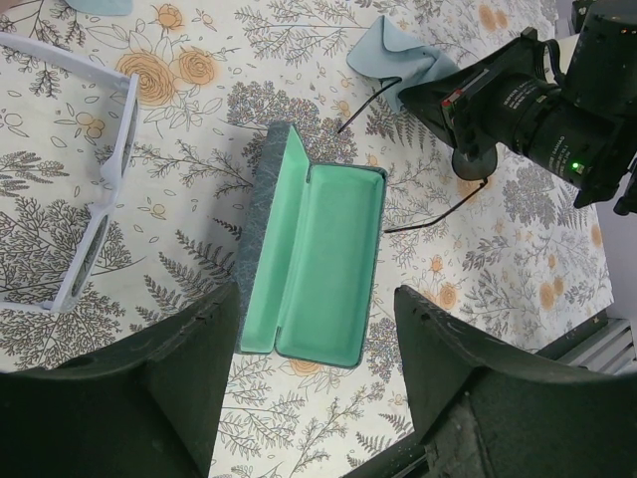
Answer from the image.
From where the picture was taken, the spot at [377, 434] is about thirty-five centimetres away.
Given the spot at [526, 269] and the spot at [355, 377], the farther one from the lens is the spot at [526, 269].
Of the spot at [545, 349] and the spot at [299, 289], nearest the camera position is the spot at [299, 289].
